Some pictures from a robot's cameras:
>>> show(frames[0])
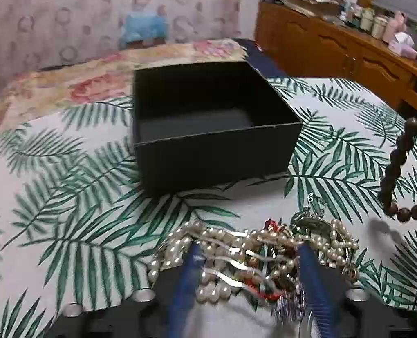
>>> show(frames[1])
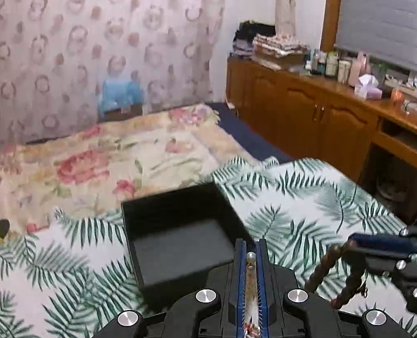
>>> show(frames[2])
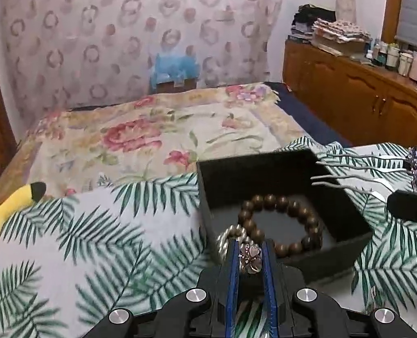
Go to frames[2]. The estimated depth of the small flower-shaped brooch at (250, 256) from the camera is 4.8 in.
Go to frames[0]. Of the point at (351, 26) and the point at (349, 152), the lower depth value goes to the point at (349, 152).
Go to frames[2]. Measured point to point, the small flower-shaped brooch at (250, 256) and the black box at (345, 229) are 5.3 in apart.
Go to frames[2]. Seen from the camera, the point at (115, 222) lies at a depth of 10.5 in.
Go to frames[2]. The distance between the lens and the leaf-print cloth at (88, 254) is 9.2 in.
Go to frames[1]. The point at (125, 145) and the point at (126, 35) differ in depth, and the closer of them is the point at (125, 145).
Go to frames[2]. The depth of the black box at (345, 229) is 8.1 in.
